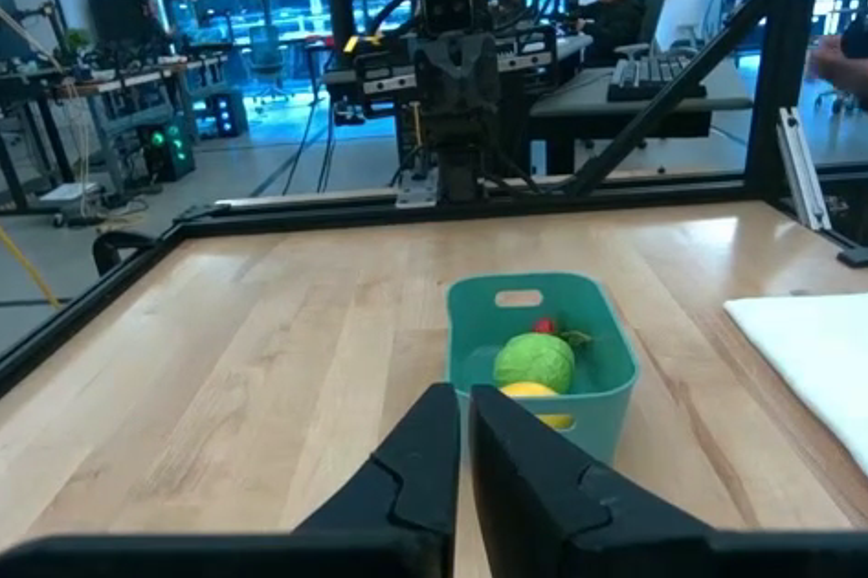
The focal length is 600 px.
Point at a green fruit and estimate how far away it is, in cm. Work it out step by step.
Position in the image: (536, 358)
Edge pixels: (499, 357), (573, 366)
Apparent span = sqrt((573 - 499)**2 + (366 - 357)**2) = 75 px
Real span ~ 4.7 cm
Depth = focal length * real span / apparent span = 600 * 4.7 / 75 = 37.6 cm
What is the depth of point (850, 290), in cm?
48.9
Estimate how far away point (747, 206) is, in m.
0.694
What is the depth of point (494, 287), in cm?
42.6
